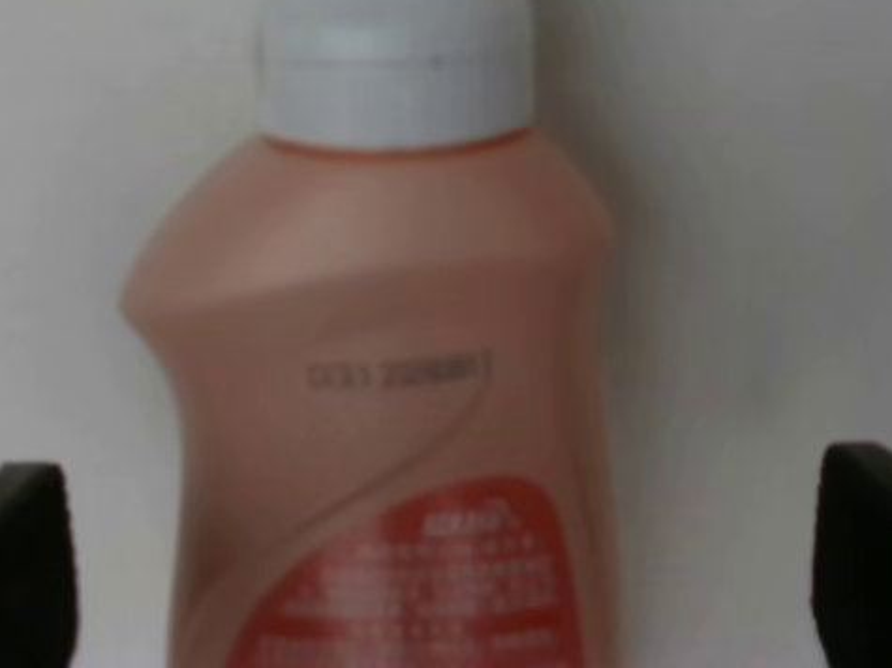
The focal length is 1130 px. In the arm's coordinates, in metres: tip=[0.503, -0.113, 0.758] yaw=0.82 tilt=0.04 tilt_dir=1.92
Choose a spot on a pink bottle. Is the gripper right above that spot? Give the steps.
Pink bottle: pixel (389, 389)
Going straight down, the gripper lands at: (449, 516)
Gap right in the picture: about -0.006 m
Gap up in the picture: about 0.016 m
Picture right, in the arm's axes = (cos(yaw), sin(yaw)) = (cos(0.82), sin(0.82)) = (0.682, 0.731)
Picture up, in the arm's axes = (-sin(yaw), cos(yaw)) = (-0.731, 0.682)
Move = gap right * picture right + gap up * picture up = -0.006 * (0.682, 0.731) + 0.016 * (-0.731, 0.682) = (-0.016, 0.007) m
Target = tip + move = (0.503, -0.113) + (-0.016, 0.007) = (0.487, -0.106) m
Length of the move = sqrt((-0.016)^2 + 0.007^2) = 0.017 m
Lined up (within 0.02 m)? 0.017 < 0.02, so yes
